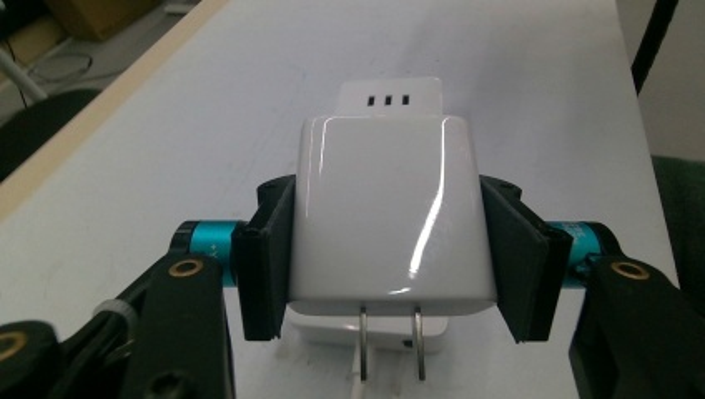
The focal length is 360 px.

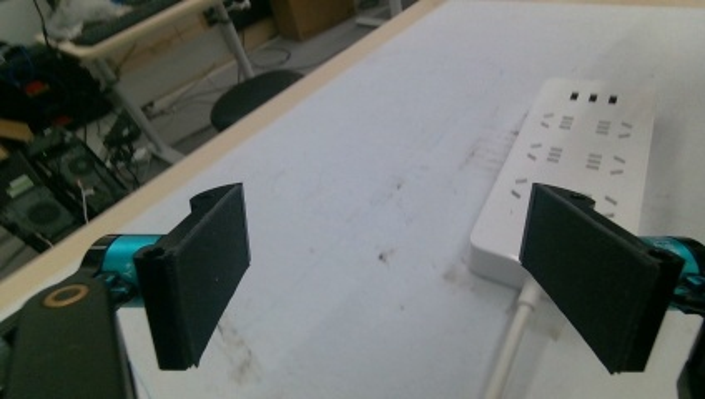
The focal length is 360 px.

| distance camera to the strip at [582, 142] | 269 mm. |
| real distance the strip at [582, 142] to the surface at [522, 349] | 163 mm. |
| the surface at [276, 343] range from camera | 238 mm. |
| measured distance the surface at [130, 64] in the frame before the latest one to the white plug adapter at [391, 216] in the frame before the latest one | 2469 mm. |
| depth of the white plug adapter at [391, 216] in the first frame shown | 92 mm. |
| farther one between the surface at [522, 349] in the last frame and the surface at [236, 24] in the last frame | The surface at [236, 24] in the last frame. |
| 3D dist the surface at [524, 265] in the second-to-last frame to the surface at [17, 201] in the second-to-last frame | 431 mm. |
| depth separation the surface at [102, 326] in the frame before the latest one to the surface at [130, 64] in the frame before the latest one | 1985 mm. |
